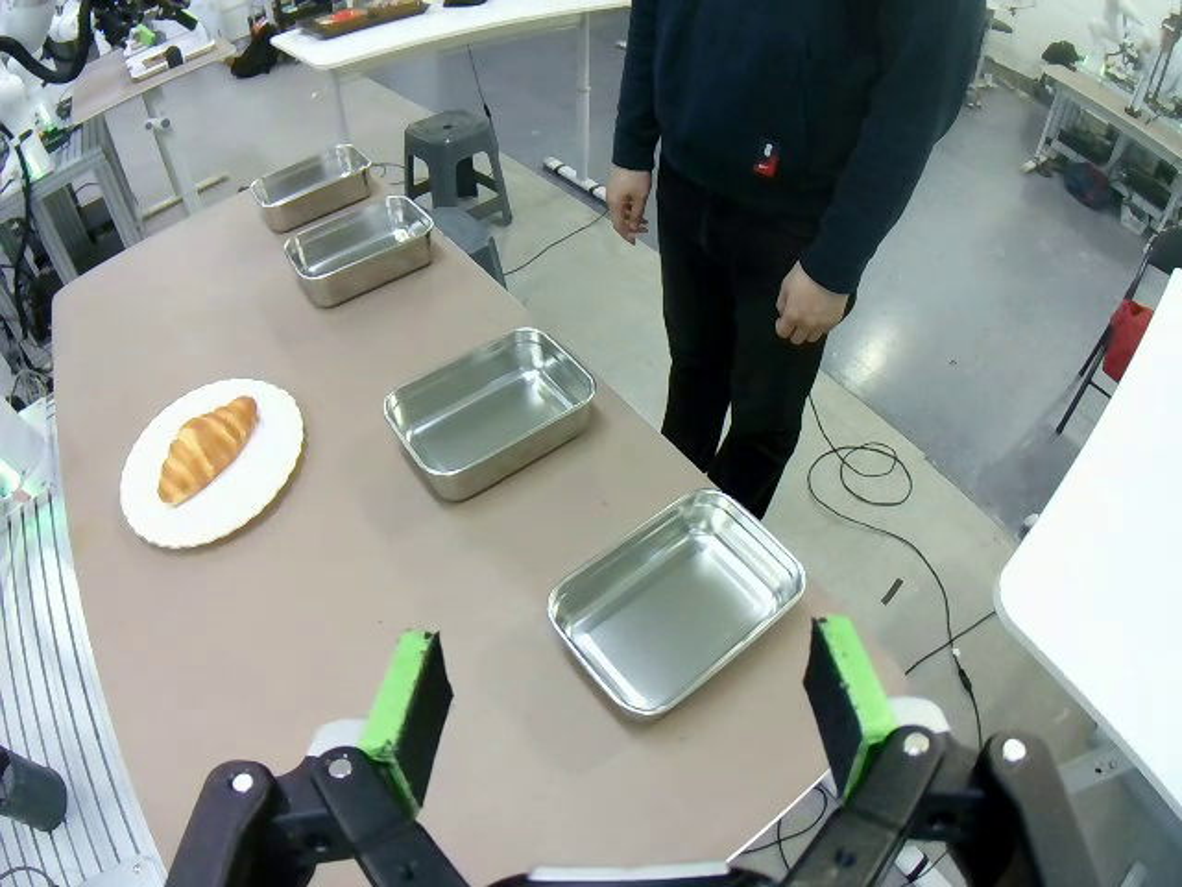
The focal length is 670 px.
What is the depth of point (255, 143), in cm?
300.2
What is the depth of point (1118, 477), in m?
0.644
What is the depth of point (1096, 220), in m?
2.770
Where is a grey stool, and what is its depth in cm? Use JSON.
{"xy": [446, 139], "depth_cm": 210.7}
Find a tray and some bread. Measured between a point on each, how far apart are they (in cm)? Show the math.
Tray: at (678, 599), depth ≈ 55.2 cm
Bread: at (211, 438), depth ≈ 61.1 cm
Gap in the image plane ≈ 48.5 cm
Depth gap = 61.1 - 55.2 = 5.9 cm
Straight-line distance = √(gap in the image plane² + depth gap²) = √(48.5² + 5.9²) = 48.9 cm
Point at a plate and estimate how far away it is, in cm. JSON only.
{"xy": [255, 475], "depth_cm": 61.4}
